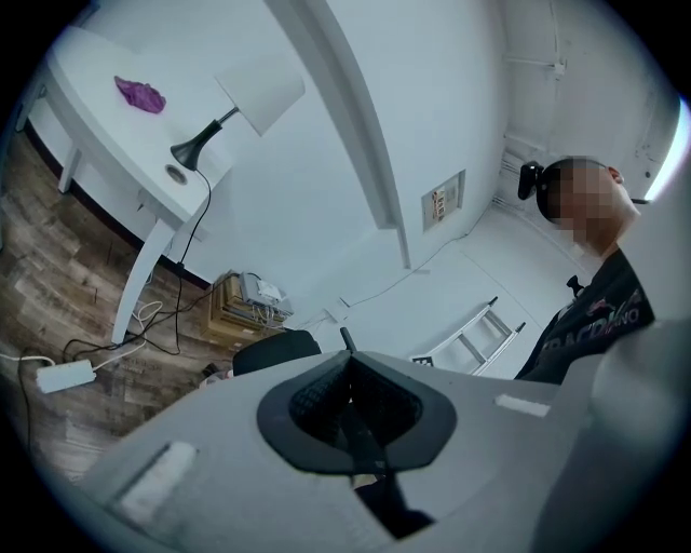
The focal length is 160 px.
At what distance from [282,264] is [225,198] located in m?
0.56

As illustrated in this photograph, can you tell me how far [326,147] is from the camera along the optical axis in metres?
0.73

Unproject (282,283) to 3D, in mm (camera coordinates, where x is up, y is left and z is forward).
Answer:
(-87, 511, 1205)

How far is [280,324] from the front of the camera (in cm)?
110.8

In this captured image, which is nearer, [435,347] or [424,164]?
[424,164]

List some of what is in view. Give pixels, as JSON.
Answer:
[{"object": "lamp", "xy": [257, 93]}, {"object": "table", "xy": [97, 131]}]

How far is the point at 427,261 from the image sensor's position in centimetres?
177.0

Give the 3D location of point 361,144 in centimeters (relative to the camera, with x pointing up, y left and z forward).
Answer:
(72.3, -7.0, 78.4)

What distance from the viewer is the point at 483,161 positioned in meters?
1.12

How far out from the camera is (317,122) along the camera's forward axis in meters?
0.63

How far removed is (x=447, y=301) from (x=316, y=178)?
5.217 ft

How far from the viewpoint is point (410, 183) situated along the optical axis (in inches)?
37.85

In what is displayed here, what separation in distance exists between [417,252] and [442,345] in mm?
893

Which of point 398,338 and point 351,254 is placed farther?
point 398,338

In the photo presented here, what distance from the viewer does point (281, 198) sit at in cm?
81.6

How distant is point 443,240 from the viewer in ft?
5.44

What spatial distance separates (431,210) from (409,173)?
0.50m

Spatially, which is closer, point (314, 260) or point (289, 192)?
point (289, 192)
